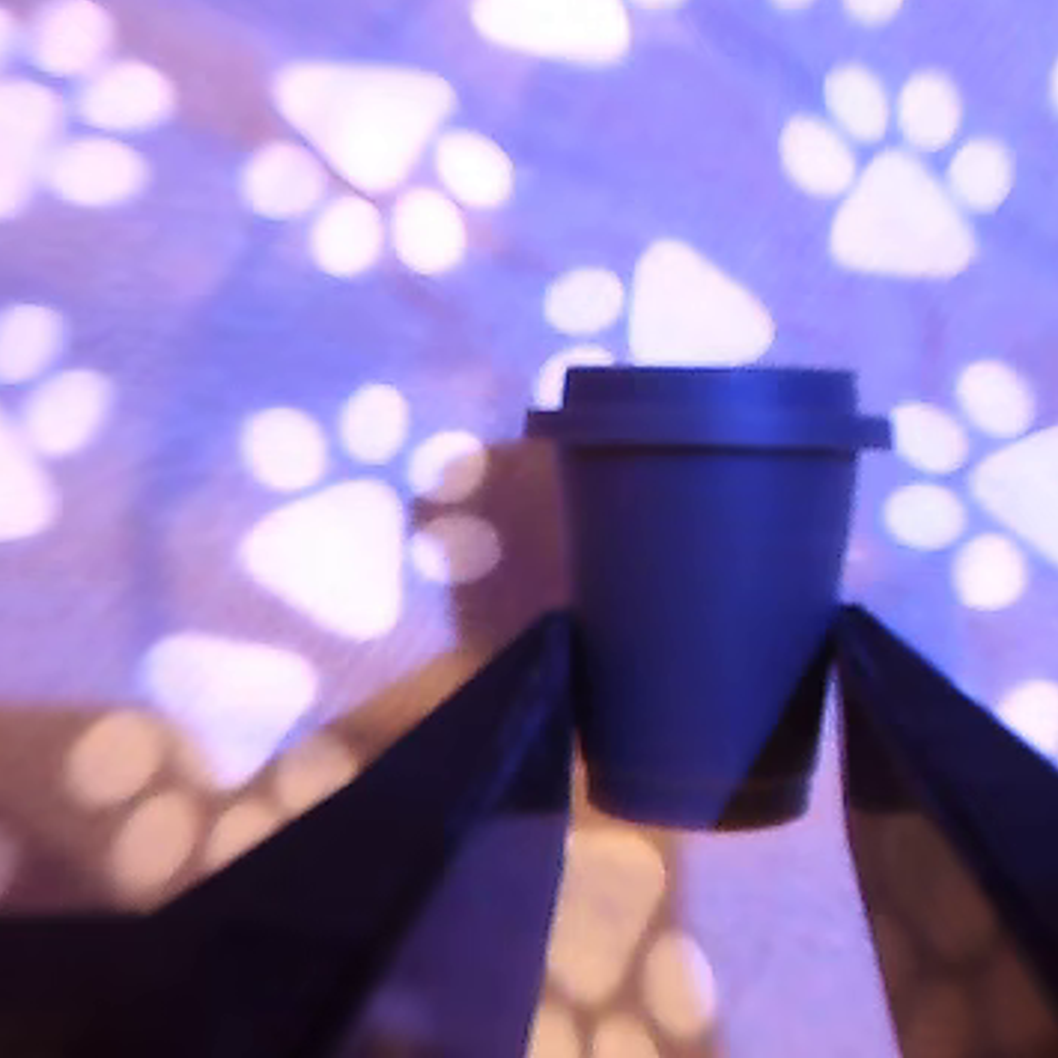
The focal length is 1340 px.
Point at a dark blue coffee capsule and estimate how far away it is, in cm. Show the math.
Location: (701, 582)
Edge pixels: (709, 368), (709, 827)
Apparent span = 827 − 368 = 459 px
Real span ≈ 4.1 cm
Depth = focal length × real span / apparent span = 1340 × 4.1 / 459 = 12.0 cm
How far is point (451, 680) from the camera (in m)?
0.167
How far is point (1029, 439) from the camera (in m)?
0.180
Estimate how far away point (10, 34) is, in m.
0.177
